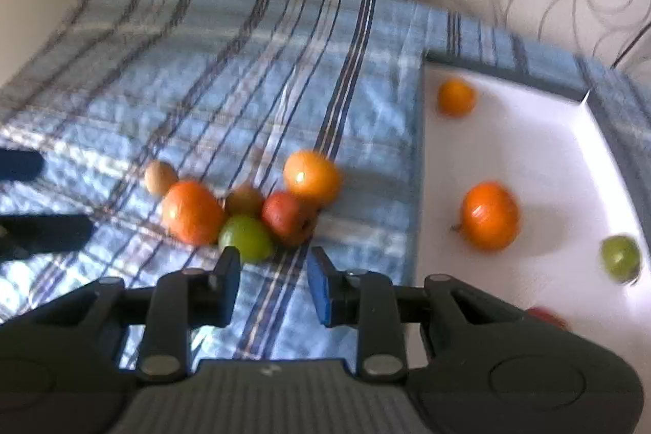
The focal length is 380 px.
> A robot computes the horizontal offset from the red fruit located at <290, 216> to the small brown fruit located at <159, 175> in image pixels, with x increasing rightward. Is that offset positive or negative?
Negative.
> If the image were spun a whole turn in its own plane, would the red fruit located at <290, 216> lie to the left or right of the small brown fruit located at <159, 175>?
Right.
